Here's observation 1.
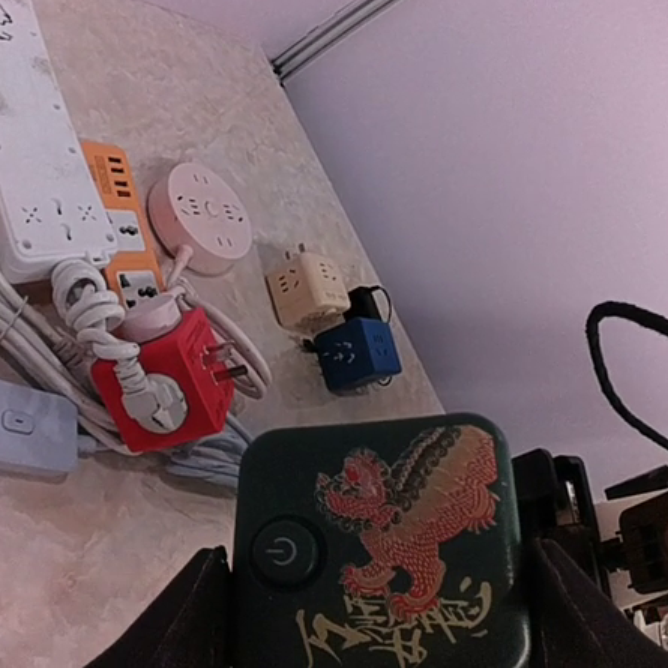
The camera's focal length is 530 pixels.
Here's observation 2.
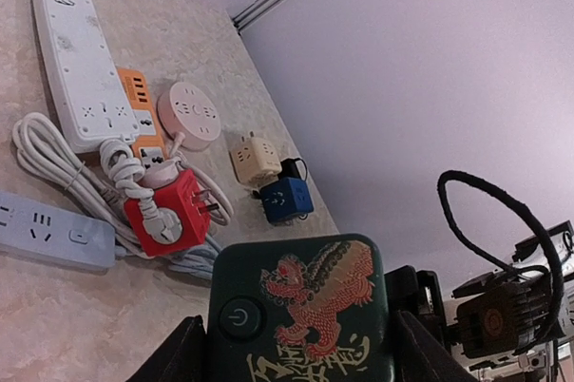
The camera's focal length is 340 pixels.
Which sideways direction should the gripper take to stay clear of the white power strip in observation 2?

right

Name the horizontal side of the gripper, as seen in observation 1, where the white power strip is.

left

